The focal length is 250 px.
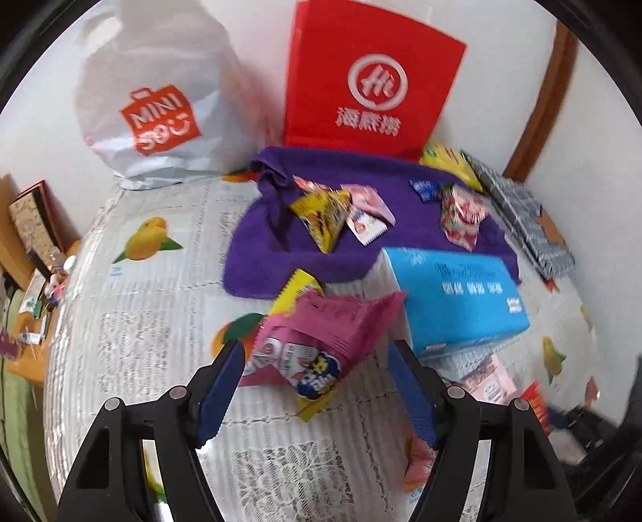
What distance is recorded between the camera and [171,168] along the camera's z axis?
0.862ft

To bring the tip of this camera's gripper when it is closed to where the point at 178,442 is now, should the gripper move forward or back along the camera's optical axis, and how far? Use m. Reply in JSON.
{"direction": "back", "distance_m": 0.082}

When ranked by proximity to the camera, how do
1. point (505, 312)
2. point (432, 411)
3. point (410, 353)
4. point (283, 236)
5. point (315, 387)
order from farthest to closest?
point (283, 236), point (505, 312), point (315, 387), point (410, 353), point (432, 411)

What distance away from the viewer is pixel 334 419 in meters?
0.158

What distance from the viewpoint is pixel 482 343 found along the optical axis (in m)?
0.173

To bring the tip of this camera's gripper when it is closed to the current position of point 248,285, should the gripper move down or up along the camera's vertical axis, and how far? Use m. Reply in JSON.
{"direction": "up", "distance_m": 0.029}

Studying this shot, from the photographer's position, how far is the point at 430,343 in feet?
0.479

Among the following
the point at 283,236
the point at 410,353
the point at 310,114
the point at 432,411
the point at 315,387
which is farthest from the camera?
the point at 310,114

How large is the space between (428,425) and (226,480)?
145 mm

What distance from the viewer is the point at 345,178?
13.16 inches

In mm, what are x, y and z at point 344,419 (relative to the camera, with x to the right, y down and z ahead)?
(21, 104, 159)

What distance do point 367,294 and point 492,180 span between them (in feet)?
1.309

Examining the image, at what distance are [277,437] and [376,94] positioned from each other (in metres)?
0.393

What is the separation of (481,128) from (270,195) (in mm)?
581

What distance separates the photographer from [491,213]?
0.384m

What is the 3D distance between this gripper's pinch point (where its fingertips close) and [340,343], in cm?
1.4

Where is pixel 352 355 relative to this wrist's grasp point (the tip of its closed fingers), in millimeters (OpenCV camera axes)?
(21, 9, 4)

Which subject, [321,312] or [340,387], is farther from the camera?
[340,387]

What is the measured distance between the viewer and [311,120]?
28.8 cm

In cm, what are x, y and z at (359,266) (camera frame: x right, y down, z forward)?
(3.7, -1.1, 21.0)

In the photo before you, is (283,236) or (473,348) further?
(283,236)

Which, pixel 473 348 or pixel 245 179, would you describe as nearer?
pixel 473 348

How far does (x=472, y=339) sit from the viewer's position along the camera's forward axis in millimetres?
156

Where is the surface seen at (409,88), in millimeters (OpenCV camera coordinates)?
(129, -264, 249)

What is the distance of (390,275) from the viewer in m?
0.179

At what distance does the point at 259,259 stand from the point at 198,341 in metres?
0.082

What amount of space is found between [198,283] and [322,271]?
11.3 centimetres
